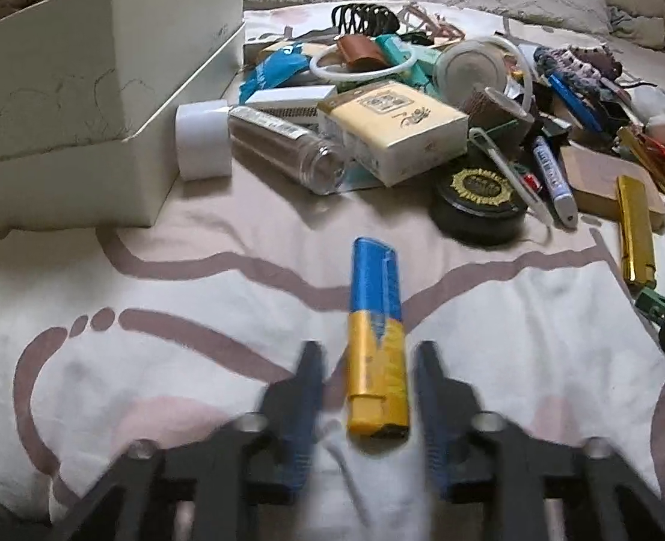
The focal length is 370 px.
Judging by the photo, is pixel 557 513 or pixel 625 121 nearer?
pixel 557 513

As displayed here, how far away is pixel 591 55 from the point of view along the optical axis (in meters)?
0.248

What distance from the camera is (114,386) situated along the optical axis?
0.354 feet

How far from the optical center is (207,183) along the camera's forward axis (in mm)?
192

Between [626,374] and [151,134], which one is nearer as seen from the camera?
[626,374]

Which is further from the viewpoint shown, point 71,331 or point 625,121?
point 625,121

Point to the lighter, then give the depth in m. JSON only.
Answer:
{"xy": [376, 336], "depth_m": 0.117}

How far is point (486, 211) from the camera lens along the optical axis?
153mm

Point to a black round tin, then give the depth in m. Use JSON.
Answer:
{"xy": [481, 201], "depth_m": 0.157}

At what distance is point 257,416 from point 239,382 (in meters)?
0.033

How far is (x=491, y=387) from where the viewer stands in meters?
0.110

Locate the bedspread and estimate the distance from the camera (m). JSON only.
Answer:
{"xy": [160, 366], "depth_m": 0.115}

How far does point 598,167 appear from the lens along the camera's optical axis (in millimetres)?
190

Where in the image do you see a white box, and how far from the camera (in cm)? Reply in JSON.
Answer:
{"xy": [70, 87], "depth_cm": 11.3}

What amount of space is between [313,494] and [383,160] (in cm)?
13.7

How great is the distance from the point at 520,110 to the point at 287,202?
0.479 feet

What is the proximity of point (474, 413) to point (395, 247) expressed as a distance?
92 mm

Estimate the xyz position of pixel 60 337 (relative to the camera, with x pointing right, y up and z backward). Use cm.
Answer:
(-11.1, -2.7, -11.8)

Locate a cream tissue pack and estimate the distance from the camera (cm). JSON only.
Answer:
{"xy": [400, 129], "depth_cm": 16.2}

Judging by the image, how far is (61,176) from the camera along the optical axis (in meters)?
0.141

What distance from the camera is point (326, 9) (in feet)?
1.540

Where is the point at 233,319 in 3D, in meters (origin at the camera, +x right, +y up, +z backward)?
(-0.036, -0.018, -0.129)

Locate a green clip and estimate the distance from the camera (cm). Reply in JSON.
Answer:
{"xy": [653, 301], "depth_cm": 11.8}
